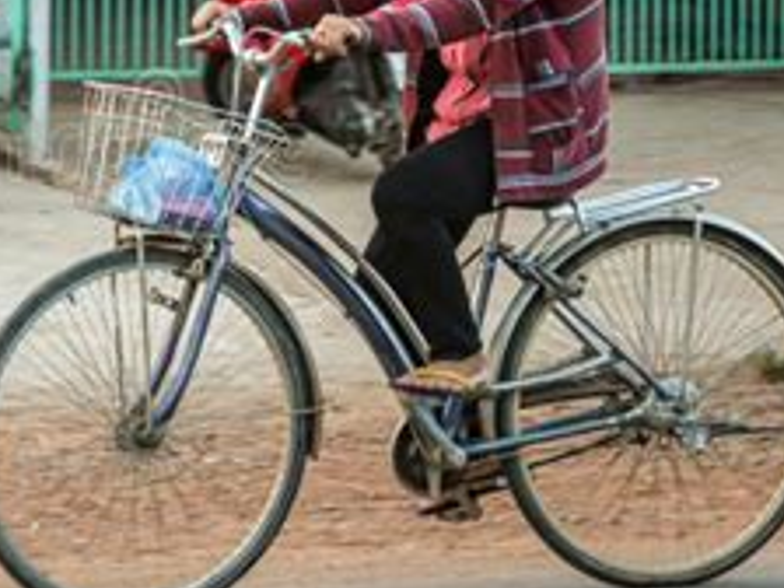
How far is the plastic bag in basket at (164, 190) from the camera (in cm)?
739.8
